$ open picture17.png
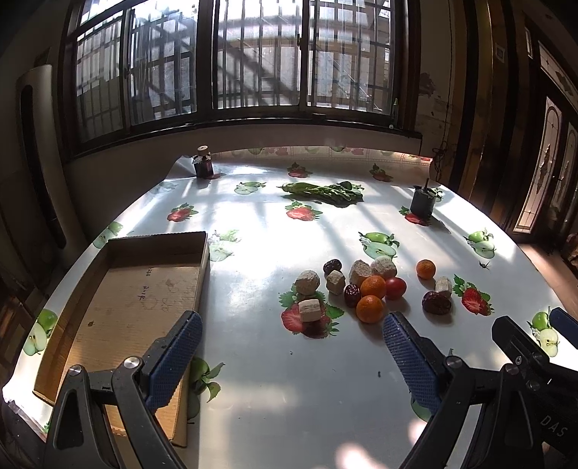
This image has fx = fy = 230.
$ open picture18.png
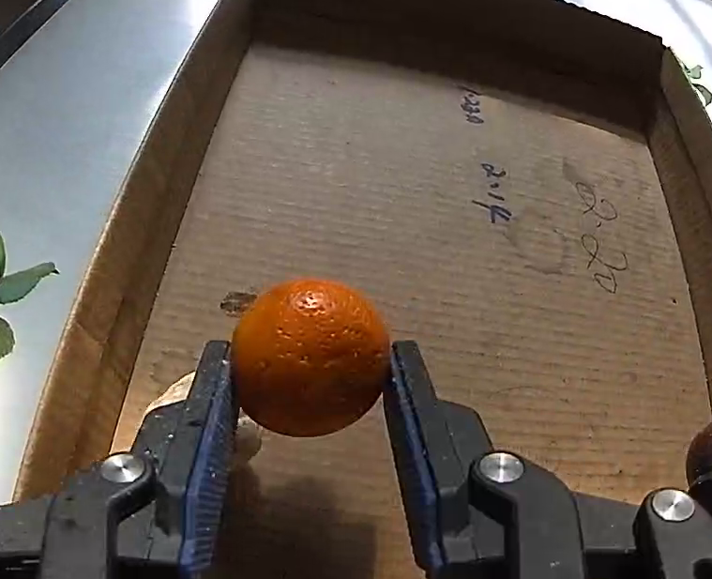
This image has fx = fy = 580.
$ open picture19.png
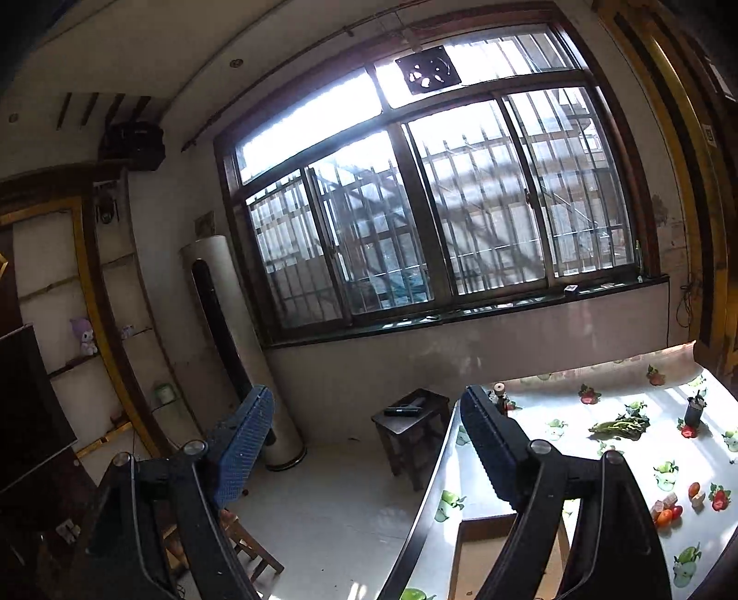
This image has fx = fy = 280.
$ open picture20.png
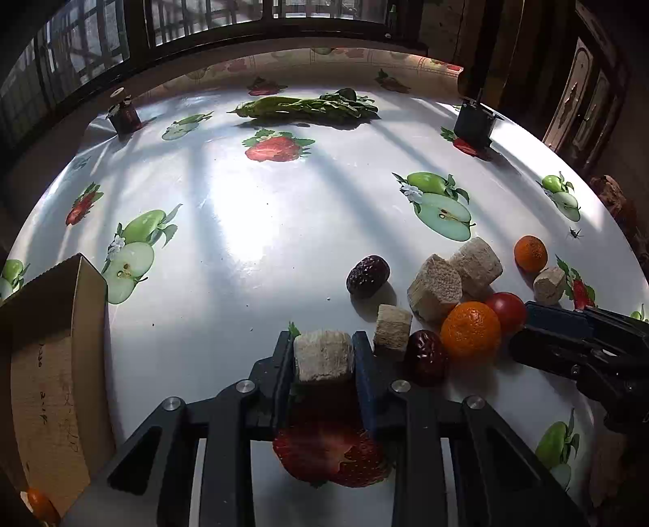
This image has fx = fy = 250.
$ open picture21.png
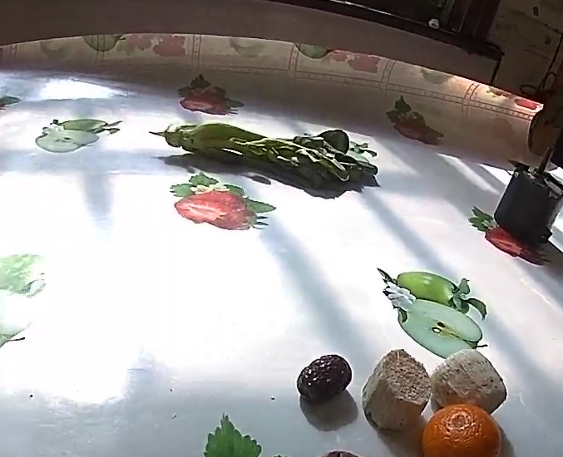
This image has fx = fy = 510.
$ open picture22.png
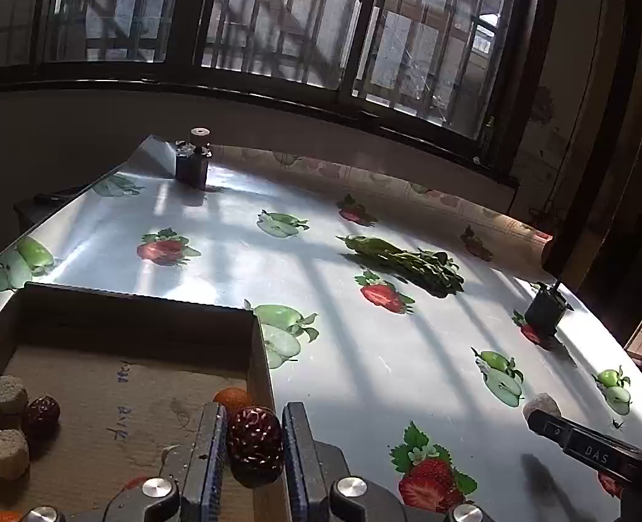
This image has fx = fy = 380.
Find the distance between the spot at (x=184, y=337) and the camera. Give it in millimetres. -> 288 millimetres
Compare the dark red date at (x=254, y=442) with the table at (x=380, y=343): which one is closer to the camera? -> the dark red date
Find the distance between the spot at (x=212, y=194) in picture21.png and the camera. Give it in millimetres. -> 392 millimetres
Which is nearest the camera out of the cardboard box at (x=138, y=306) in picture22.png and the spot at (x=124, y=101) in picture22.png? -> the cardboard box at (x=138, y=306) in picture22.png
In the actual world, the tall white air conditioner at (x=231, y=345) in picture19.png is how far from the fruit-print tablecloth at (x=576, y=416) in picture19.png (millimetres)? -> 1784 millimetres
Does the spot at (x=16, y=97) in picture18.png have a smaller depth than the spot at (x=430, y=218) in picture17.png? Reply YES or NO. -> YES
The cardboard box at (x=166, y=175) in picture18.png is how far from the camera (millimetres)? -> 161 millimetres
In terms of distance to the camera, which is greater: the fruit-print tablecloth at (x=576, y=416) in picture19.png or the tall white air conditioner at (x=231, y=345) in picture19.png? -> the tall white air conditioner
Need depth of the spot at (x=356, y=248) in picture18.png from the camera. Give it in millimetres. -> 183 millimetres
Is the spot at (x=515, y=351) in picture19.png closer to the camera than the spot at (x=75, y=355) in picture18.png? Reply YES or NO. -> NO
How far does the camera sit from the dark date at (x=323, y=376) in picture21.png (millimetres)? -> 224 millimetres
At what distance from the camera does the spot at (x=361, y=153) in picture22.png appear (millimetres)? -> 1320 millimetres
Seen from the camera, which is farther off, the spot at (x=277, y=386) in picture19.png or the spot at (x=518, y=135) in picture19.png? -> the spot at (x=277, y=386) in picture19.png
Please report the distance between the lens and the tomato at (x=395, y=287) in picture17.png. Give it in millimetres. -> 272 millimetres
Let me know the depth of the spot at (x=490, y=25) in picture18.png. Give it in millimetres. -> 239 millimetres
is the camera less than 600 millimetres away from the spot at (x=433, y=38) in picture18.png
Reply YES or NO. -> YES
